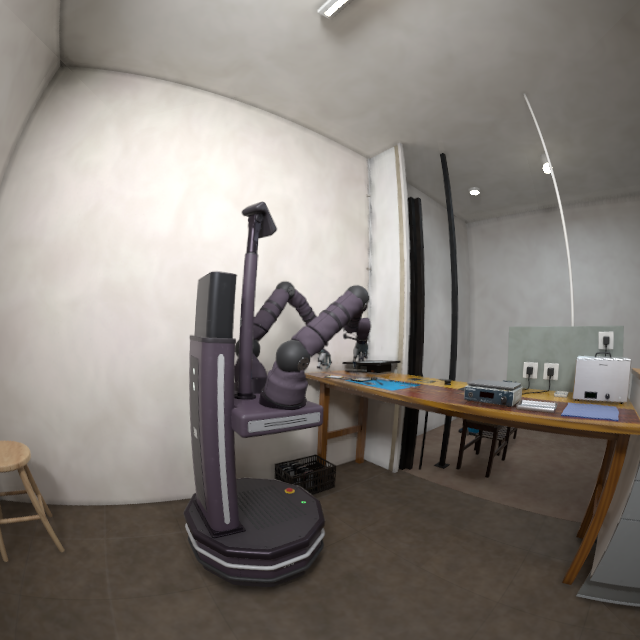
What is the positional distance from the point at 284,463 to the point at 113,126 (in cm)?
234.7

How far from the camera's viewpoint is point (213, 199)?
152.3cm

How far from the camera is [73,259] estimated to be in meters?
1.061

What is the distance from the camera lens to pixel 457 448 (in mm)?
2286

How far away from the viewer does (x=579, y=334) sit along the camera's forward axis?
3.368 feet

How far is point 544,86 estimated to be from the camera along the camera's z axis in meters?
1.008

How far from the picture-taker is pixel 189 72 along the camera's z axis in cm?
122.6

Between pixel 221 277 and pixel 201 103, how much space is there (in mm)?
1458

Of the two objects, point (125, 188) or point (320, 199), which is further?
point (320, 199)

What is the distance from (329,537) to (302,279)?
5.058 ft

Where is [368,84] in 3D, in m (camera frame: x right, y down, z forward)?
(0.309, -1.503, 1.412)

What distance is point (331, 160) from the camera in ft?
6.790

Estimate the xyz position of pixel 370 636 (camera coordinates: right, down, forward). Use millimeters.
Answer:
(168, 1056, 541)

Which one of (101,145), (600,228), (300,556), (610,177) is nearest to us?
(300,556)

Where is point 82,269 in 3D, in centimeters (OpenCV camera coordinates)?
(-118.2, -25.1, 109.5)

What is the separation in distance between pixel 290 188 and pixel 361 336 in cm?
113.2

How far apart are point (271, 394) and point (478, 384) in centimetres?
80.7

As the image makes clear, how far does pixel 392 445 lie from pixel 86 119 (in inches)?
116.58

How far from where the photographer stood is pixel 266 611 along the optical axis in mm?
655

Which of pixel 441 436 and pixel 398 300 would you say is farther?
pixel 441 436

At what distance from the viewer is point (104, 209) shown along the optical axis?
114.6 cm

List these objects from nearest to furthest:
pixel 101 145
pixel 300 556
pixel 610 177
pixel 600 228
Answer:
pixel 300 556, pixel 101 145, pixel 610 177, pixel 600 228

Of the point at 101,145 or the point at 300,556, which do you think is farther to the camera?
the point at 101,145
